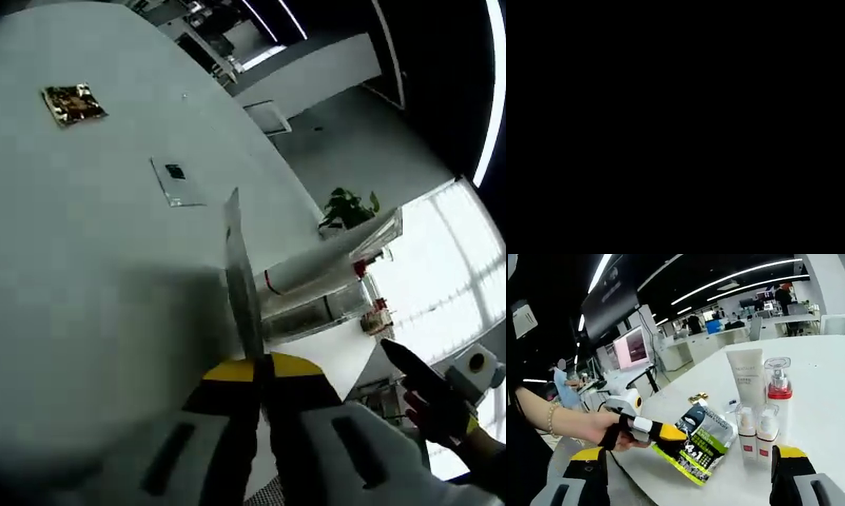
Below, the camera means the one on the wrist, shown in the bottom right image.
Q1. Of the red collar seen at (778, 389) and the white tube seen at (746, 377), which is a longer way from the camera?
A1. When the red collar seen at (778, 389) and the white tube seen at (746, 377) are compared by camera distance, the farther is the white tube.

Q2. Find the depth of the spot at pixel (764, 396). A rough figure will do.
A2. The estimated depth of the spot at pixel (764, 396) from the camera is 0.18 m.

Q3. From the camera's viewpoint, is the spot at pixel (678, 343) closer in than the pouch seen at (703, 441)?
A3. no

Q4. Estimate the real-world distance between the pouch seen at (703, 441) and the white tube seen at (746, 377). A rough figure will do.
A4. The vector from the pouch seen at (703, 441) to the white tube seen at (746, 377) has a length of 0.14 m.

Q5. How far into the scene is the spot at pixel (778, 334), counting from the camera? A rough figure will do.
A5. The camera is separated from the spot at pixel (778, 334) by 1.93 m.

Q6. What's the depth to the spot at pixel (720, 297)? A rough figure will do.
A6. Looking through the camera, the spot at pixel (720, 297) is about 4.93 m away.

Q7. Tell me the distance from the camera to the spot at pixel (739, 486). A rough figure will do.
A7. The distance between the lens and the spot at pixel (739, 486) is 0.17 m.

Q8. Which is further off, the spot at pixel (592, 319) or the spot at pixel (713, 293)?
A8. Depth comparison of the spot at pixel (592, 319) and the spot at pixel (713, 293): the farther is the spot at pixel (713, 293).

